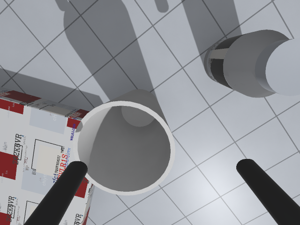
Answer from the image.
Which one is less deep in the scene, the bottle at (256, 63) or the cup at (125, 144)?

The bottle is closest.

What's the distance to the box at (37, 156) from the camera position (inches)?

Its depth is about 9.0in.

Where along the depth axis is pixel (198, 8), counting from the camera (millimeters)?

214mm.

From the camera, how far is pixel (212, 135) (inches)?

I'd estimate 9.8in.

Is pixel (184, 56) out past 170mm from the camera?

Yes

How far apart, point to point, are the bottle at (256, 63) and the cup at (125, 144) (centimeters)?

It comes to 13.2cm.

